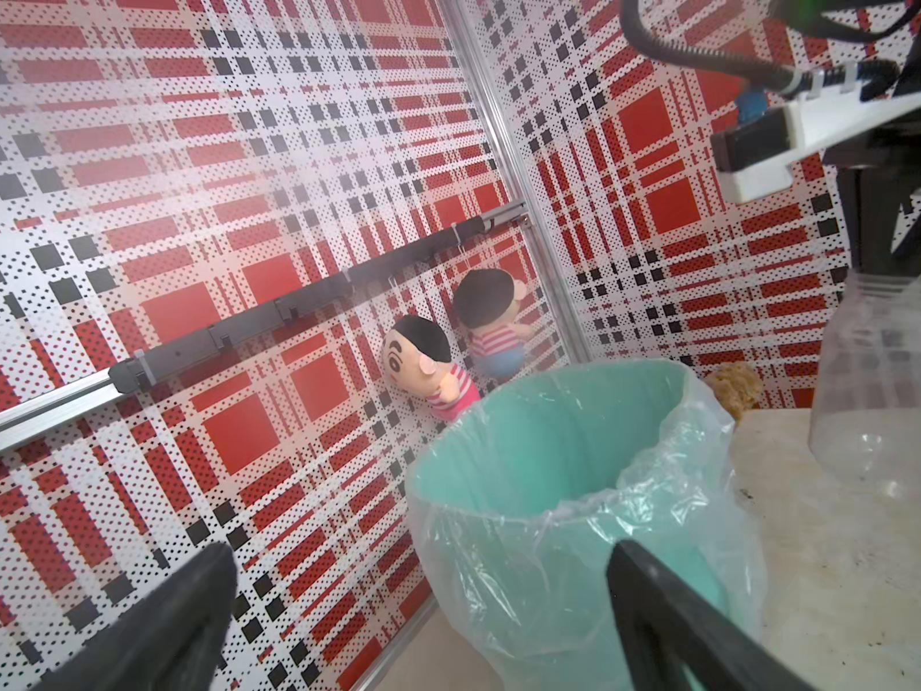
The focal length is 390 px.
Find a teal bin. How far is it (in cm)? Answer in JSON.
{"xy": [586, 459], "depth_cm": 42.7}
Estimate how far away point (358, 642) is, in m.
0.55
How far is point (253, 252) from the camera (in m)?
0.51
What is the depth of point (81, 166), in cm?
41.4
